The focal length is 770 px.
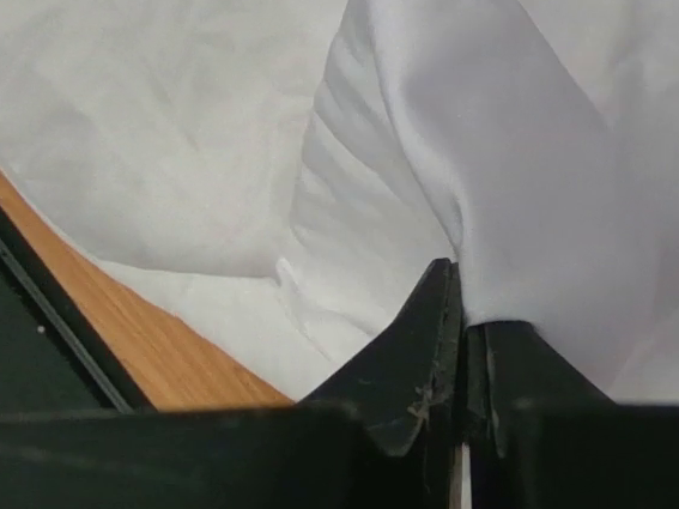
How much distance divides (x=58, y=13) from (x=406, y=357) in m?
0.465

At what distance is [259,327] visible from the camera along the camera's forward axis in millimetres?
460

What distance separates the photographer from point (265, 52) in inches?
17.93

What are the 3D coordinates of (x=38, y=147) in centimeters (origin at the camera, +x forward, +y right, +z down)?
(50.3, -18.0, -6.6)

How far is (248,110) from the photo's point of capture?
1.507ft

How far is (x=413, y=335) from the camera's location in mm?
108

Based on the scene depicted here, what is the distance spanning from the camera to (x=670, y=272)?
1.275ft

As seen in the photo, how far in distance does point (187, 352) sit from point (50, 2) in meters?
0.231

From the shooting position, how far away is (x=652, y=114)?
388mm

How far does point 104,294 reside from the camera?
1.610 ft

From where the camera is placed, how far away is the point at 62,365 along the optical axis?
1.639 feet

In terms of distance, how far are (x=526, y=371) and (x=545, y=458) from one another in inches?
2.30

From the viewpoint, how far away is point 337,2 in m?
0.441

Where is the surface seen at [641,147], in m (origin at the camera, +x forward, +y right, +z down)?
(0.391, 0.161, -0.057)

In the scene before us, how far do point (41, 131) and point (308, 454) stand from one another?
505 millimetres

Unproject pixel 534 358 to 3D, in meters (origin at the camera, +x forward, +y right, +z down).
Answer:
(0.096, 0.025, 0.013)

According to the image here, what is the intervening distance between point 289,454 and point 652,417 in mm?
16
